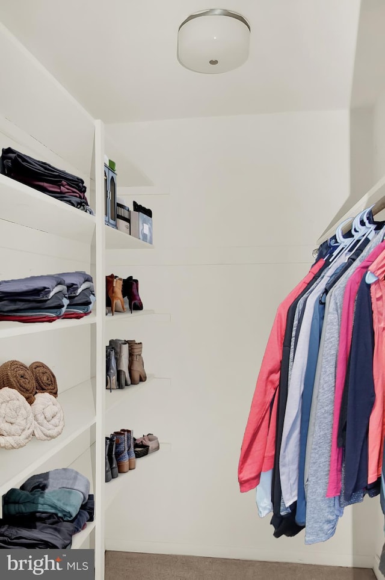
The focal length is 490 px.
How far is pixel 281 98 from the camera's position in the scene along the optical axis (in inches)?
99.8

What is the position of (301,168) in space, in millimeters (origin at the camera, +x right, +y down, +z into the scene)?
(604, -675, 2721)

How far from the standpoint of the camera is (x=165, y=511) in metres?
2.75

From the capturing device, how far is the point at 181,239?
2.81m

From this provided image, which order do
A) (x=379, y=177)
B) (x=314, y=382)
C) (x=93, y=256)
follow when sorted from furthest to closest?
(x=379, y=177), (x=93, y=256), (x=314, y=382)

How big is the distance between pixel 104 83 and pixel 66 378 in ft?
4.66

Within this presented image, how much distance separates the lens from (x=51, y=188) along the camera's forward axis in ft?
4.99

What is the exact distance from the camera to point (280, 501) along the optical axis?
1.47 m

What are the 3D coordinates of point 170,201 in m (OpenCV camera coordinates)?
(-0.13, -0.51, 2.82)

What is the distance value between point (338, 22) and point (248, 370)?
68.2 inches

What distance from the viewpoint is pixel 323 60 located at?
210 cm

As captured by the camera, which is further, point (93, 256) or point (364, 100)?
point (364, 100)

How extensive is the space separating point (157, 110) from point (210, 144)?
351 millimetres

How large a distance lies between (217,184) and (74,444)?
1575 millimetres

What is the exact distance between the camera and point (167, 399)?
9.16 ft

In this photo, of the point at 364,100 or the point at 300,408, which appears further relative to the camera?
the point at 364,100

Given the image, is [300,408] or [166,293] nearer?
[300,408]

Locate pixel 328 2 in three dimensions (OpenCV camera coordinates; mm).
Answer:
(466, -985, 1673)

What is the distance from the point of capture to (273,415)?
1.58 meters

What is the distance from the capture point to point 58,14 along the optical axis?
175cm

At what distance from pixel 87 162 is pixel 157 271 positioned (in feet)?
2.92

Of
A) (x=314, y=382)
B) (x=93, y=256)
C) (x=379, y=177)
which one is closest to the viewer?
(x=314, y=382)

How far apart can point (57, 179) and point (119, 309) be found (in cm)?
77
